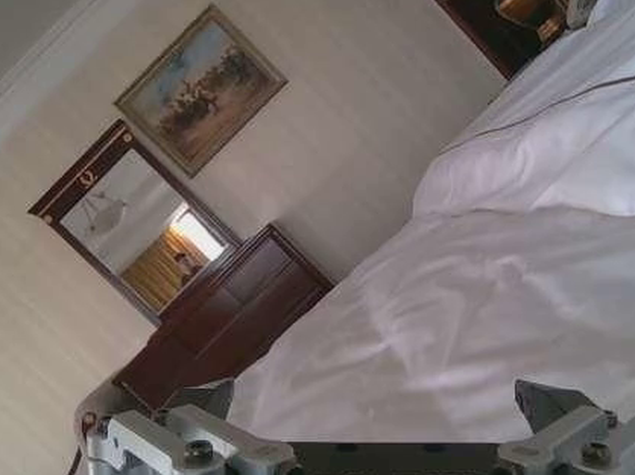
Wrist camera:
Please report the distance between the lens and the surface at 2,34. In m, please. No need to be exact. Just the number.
3.1
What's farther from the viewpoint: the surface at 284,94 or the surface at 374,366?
surface at 284,94
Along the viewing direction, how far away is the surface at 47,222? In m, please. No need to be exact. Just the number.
3.5
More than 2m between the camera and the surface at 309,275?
yes
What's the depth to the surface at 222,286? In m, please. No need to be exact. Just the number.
3.1
